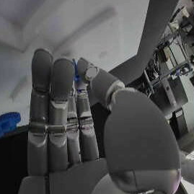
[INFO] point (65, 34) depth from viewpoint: 9.0 cm
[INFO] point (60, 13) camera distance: 6.8 cm
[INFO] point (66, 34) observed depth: 9.0 cm
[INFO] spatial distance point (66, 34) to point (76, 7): 2.7 cm
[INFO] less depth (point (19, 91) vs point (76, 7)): point (76, 7)
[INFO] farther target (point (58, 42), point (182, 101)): point (182, 101)
